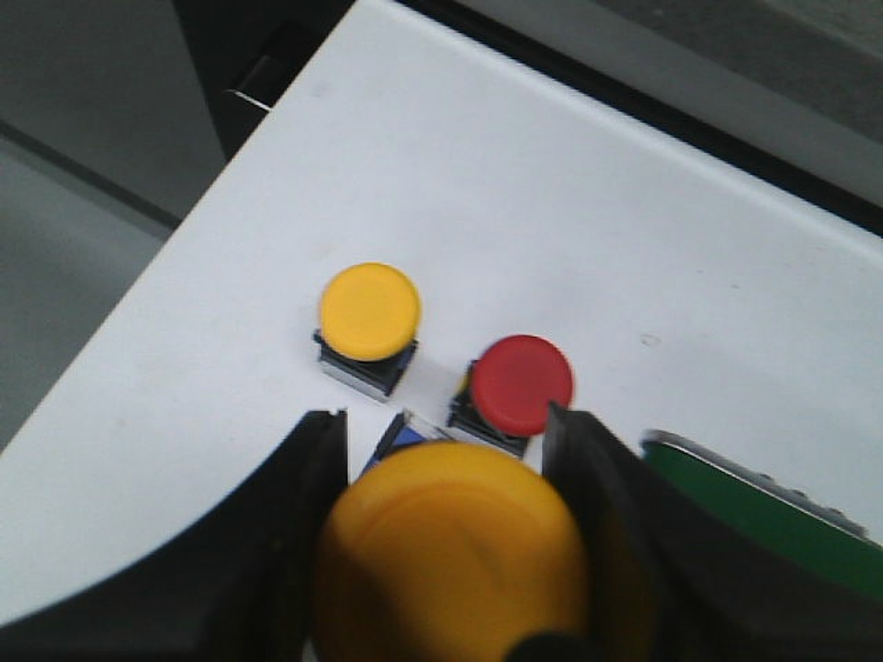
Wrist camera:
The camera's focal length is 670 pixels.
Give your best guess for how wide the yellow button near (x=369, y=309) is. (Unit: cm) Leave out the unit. 3.7
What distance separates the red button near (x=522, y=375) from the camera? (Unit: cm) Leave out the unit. 24.8
